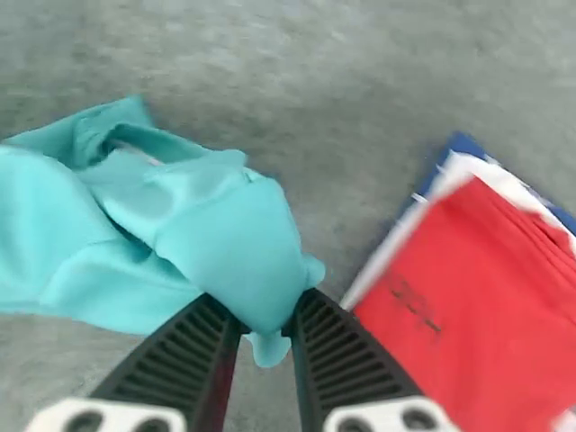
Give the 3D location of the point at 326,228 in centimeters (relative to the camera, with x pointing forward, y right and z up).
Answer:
(27.8, 1.9, -0.8)

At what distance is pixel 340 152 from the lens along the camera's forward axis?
0.278 meters

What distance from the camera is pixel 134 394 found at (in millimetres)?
80

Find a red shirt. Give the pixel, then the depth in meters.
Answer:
(468, 307), 0.248 meters

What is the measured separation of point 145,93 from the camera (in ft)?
0.850

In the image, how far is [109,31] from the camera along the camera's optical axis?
0.837 feet

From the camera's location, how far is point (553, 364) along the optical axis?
0.244 metres

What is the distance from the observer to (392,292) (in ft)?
0.810

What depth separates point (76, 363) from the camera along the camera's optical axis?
26.0 centimetres

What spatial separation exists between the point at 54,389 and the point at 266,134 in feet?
0.699

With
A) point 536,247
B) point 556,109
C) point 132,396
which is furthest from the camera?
point 556,109

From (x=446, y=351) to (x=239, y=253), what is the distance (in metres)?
0.185

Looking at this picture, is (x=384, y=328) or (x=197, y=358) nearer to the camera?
(x=197, y=358)

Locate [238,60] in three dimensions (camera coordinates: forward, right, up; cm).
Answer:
(26.6, -3.9, 10.2)

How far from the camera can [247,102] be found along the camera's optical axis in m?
0.267

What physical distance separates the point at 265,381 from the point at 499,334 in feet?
0.502

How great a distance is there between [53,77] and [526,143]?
322 millimetres

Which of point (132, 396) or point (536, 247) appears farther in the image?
point (536, 247)
